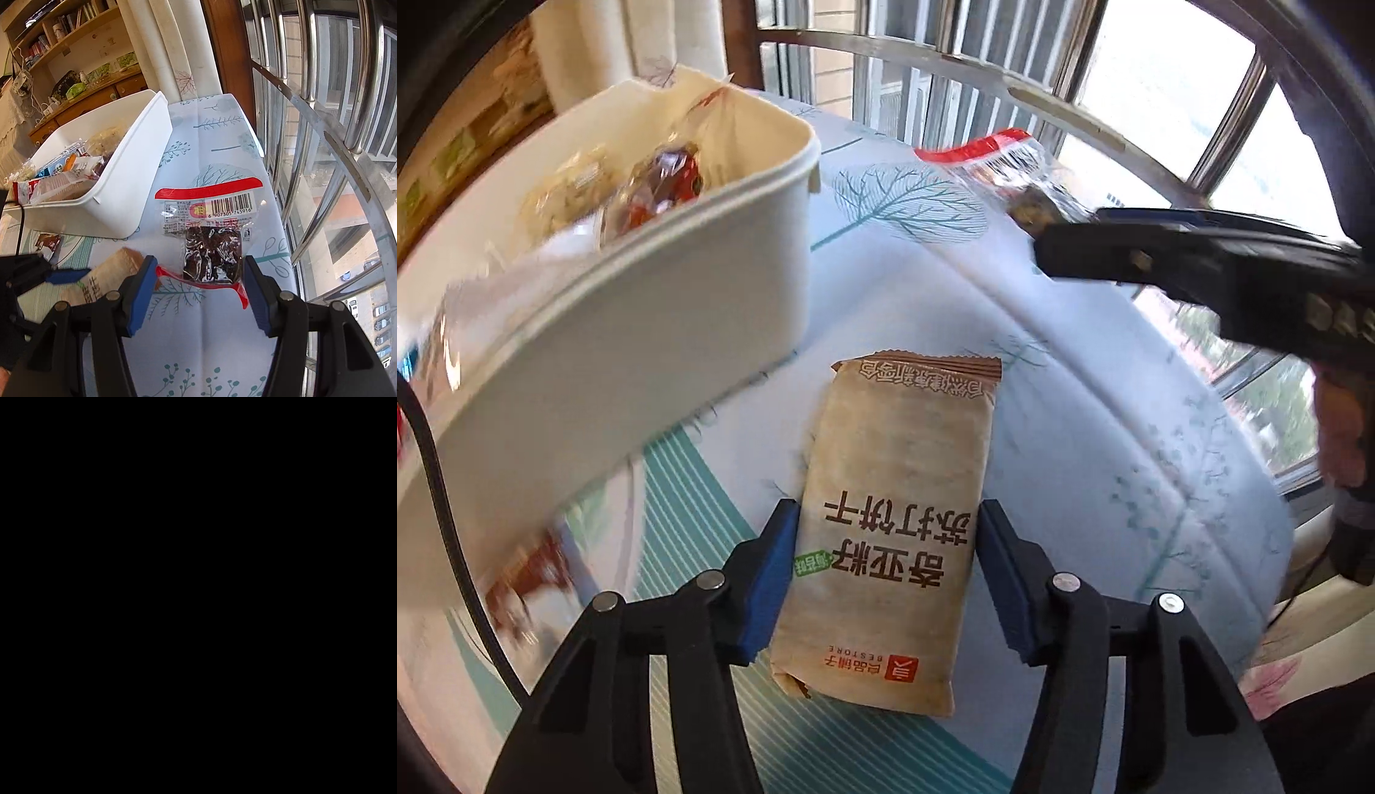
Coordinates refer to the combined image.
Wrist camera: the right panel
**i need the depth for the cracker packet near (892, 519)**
107 millimetres

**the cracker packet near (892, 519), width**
53 millimetres

